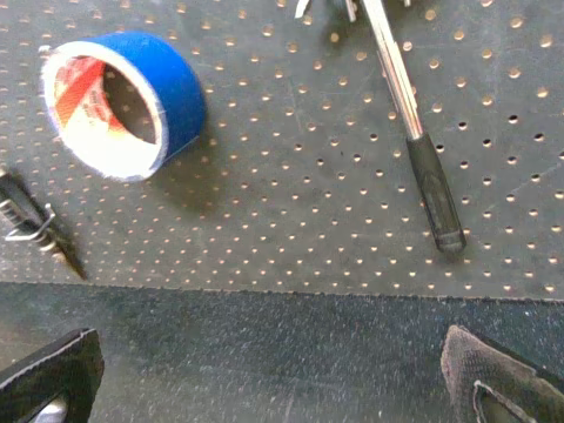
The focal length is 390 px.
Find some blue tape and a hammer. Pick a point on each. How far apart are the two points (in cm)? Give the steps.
Blue tape: at (163, 95), depth ≈ 23.1 cm
Hammer: at (414, 129), depth ≈ 22.7 cm
Gap in the image plane ≈ 15.1 cm
Depth gap = 23.1 - 22.7 = 0.4 cm
Distance = √(gap in the image plane² + depth gap²) = √(15.1² + 0.4²) = 15.1 cm
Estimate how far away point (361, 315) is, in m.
0.318
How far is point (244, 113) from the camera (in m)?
0.268
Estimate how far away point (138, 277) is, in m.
0.426
